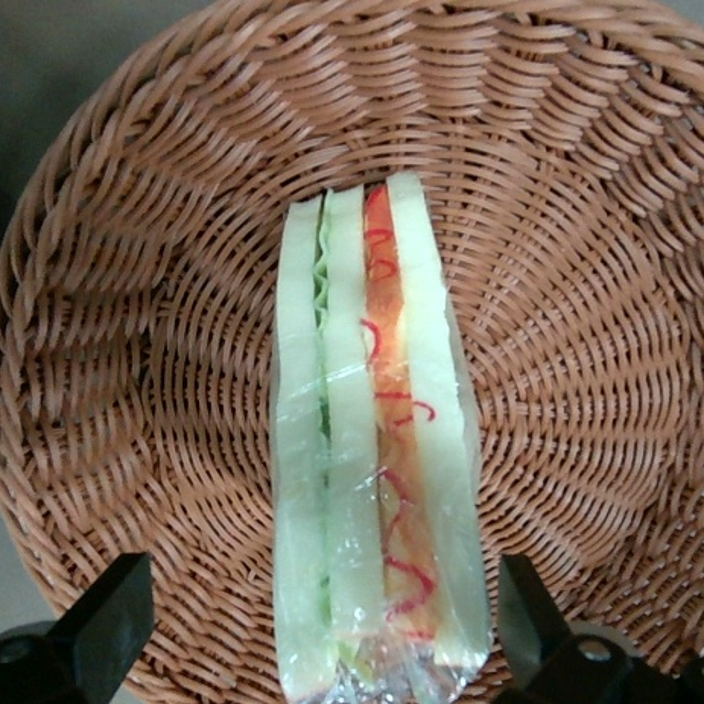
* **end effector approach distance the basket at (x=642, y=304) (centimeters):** 7.0
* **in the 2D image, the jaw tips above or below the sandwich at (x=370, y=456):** below
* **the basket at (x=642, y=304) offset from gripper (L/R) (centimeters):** right: 11.4
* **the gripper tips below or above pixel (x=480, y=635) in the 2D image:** above
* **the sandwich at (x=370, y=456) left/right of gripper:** right
